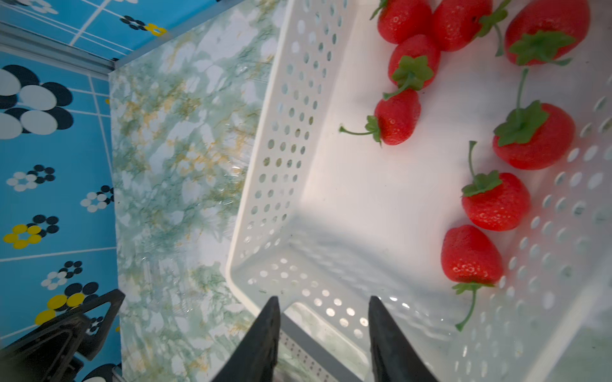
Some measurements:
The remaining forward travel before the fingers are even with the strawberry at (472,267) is 0.046 m.
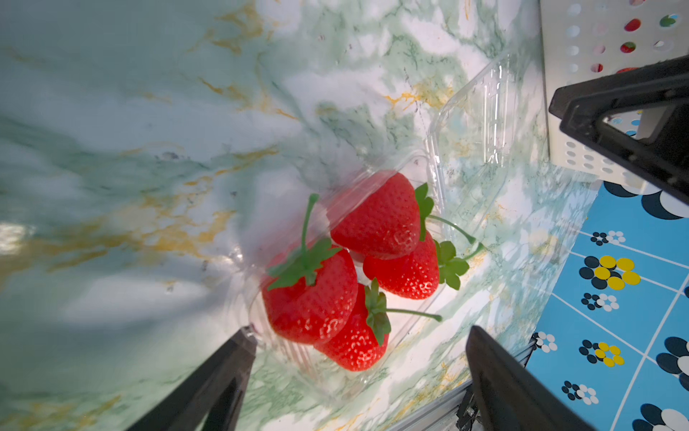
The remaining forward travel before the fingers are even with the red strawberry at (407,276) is 0.036 m.
